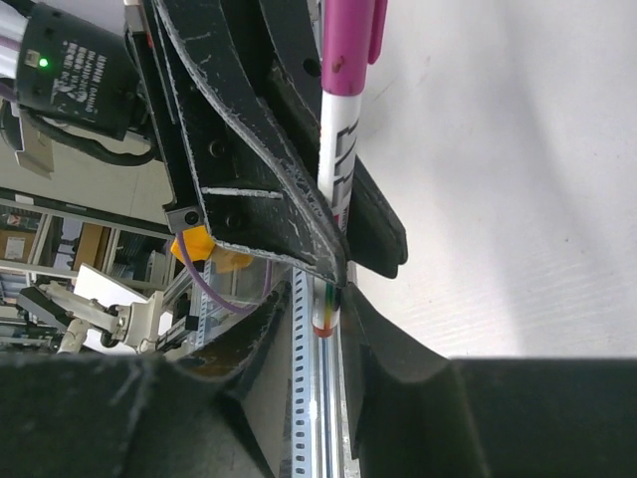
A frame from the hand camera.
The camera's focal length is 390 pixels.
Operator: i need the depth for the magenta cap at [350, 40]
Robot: 8.5 cm
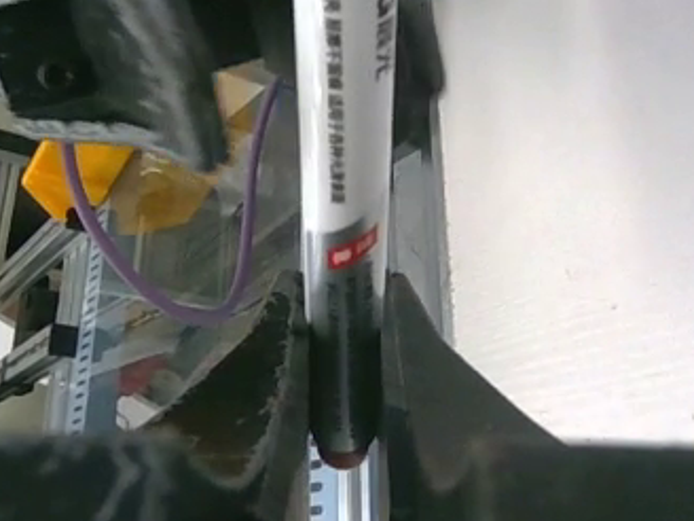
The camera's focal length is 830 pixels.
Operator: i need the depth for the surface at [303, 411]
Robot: 8.5 cm
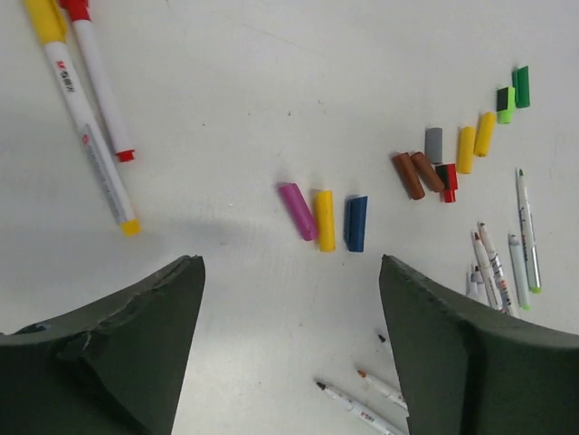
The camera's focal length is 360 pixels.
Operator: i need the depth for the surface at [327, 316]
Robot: 25.8 cm
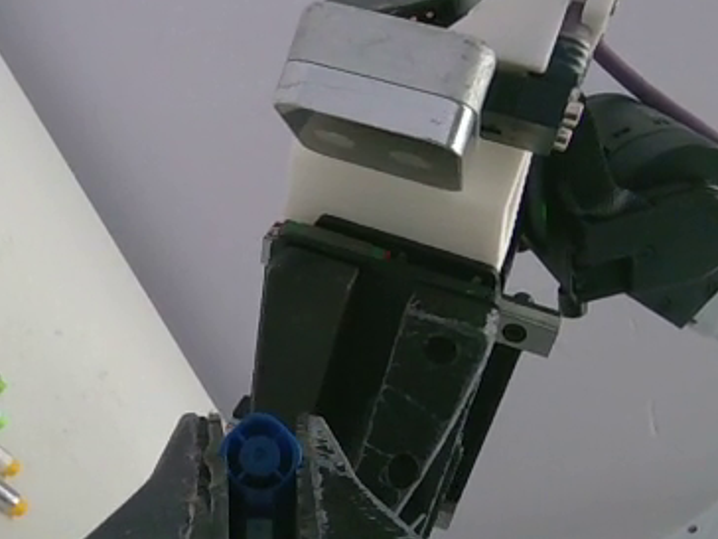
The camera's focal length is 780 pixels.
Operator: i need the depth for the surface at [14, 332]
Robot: 46.3 cm
